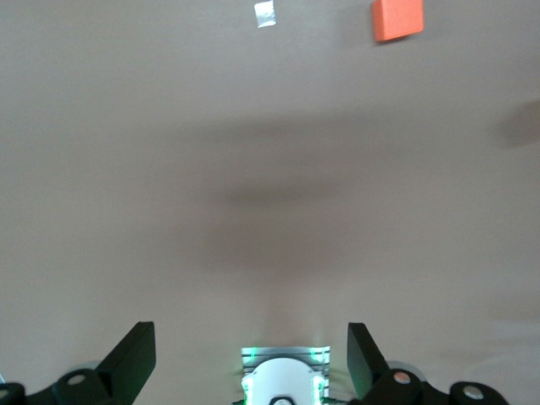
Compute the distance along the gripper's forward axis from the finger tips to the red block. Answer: 27.3cm
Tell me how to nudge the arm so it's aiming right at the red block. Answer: 17.0cm right; 27.7cm up
